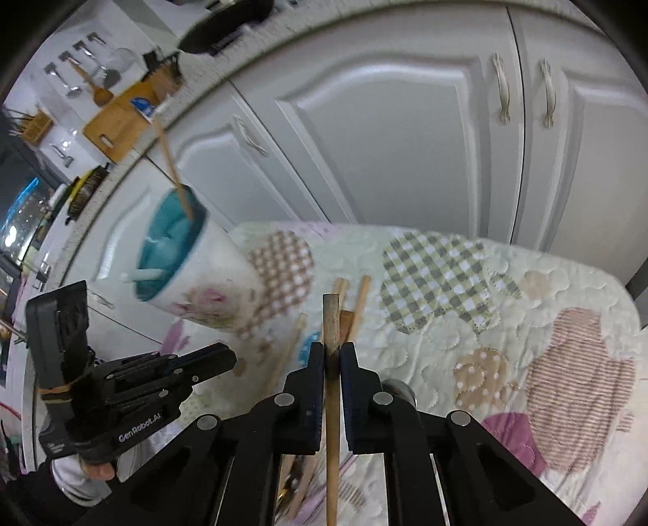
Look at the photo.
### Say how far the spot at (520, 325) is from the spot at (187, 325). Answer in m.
Approximately 0.404 m.

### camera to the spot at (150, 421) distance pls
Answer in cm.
Approximately 10.1 cm.

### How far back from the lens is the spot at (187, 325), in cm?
Approximately 33.1 cm.

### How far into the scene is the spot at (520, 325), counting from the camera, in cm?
Approximately 14.9 cm.

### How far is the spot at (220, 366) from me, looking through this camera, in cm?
Approximately 17.5 cm.

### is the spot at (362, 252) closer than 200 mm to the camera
No.

